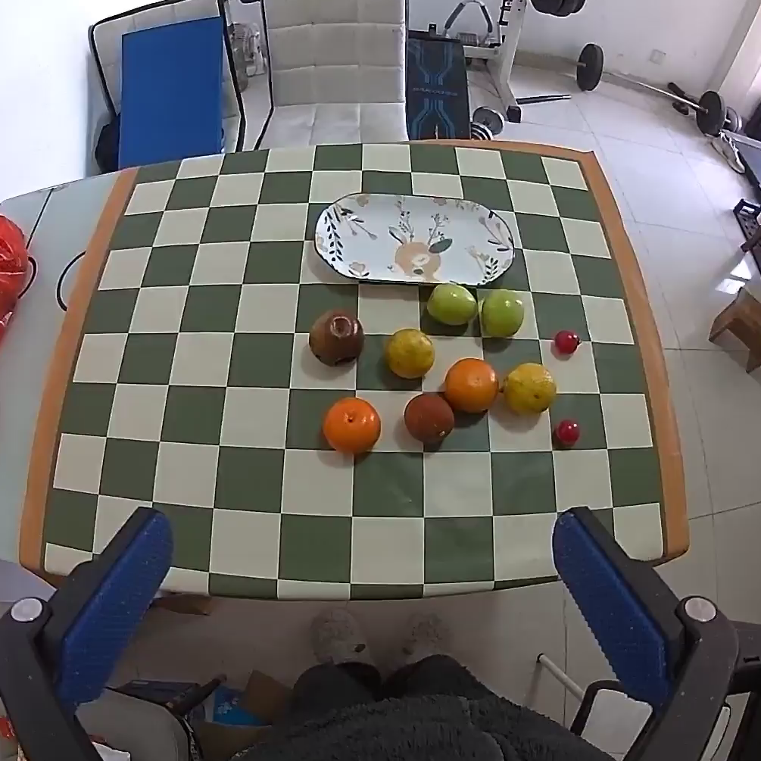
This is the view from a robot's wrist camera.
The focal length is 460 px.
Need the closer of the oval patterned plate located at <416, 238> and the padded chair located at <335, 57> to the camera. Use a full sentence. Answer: Between the oval patterned plate located at <416, 238> and the padded chair located at <335, 57>, the lens is nearest to the oval patterned plate.
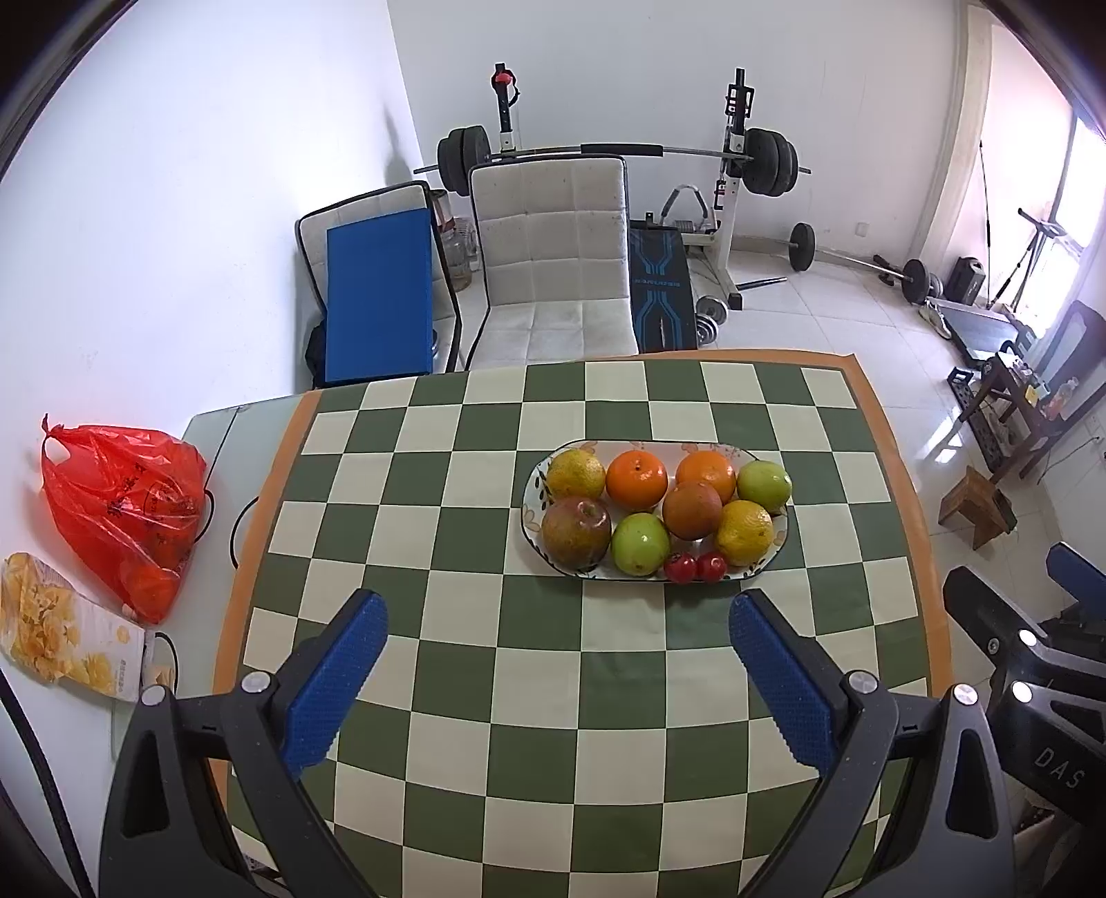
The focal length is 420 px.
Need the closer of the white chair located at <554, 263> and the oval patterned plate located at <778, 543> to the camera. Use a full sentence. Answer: Between the white chair located at <554, 263> and the oval patterned plate located at <778, 543>, the lens is nearest to the oval patterned plate.
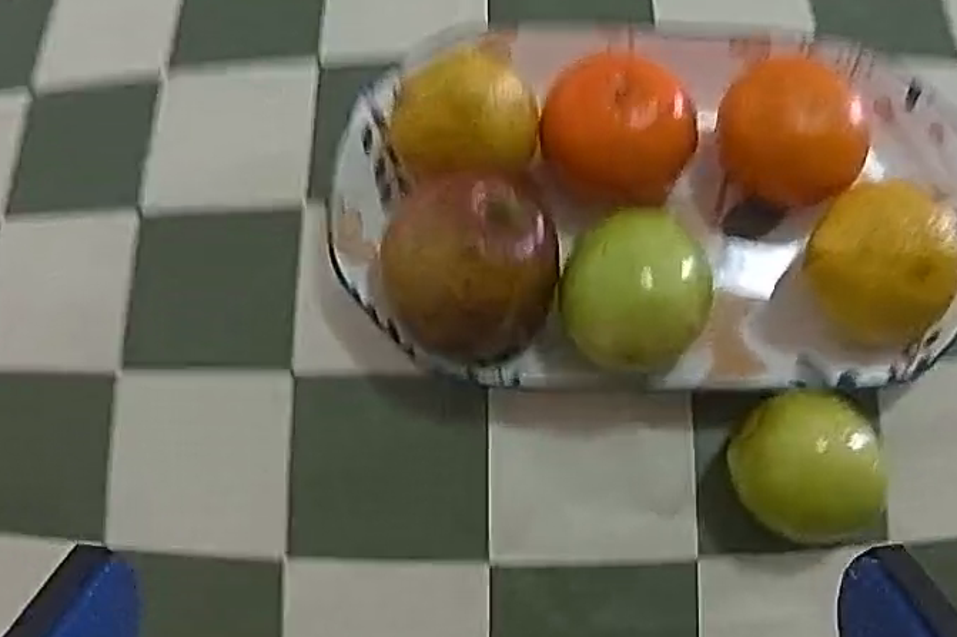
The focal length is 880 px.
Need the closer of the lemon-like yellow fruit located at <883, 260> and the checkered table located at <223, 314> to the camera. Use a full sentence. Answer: Between the lemon-like yellow fruit located at <883, 260> and the checkered table located at <223, 314>, the lens is nearest to the lemon-like yellow fruit.
